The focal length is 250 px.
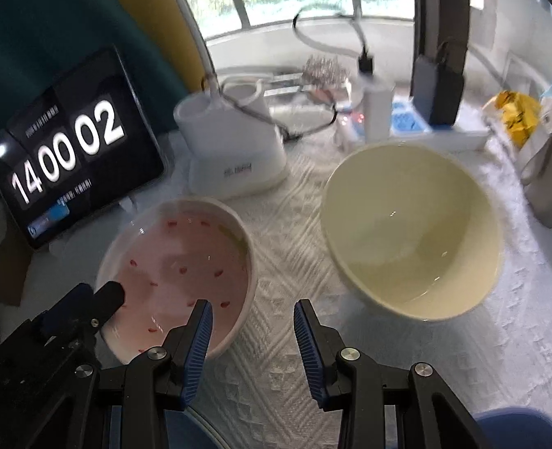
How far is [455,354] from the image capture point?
130mm

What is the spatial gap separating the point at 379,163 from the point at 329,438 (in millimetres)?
187

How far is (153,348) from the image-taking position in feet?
0.238

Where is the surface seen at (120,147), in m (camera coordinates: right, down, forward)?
(-0.164, -0.085, 0.223)

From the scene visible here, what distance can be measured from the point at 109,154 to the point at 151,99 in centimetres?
7.7

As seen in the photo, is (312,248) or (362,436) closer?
(362,436)

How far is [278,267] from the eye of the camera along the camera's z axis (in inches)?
7.56

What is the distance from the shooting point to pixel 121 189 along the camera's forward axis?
0.795 ft

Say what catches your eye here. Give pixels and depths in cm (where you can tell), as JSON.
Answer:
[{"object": "larger cream bowl", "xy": [412, 230], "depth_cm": 18.0}, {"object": "yellow bag", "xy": [515, 115]}]

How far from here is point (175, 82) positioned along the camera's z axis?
9.16 inches

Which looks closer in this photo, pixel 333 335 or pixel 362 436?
pixel 362 436

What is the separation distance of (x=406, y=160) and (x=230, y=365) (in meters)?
0.189

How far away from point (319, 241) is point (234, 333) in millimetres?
106

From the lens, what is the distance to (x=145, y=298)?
0.176m

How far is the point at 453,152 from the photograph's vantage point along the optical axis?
0.219m

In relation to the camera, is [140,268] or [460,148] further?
[460,148]

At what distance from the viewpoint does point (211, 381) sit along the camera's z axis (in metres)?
0.151

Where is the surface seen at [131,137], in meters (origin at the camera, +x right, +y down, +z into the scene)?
(-0.148, -0.094, 0.223)
